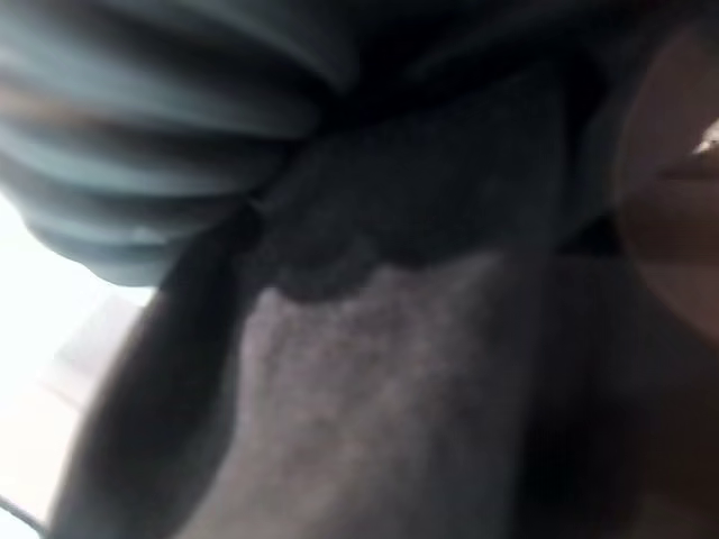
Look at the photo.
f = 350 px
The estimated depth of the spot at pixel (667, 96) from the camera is seven centimetres.
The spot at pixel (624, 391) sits six centimetres from the camera.
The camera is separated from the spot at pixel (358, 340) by six centimetres.
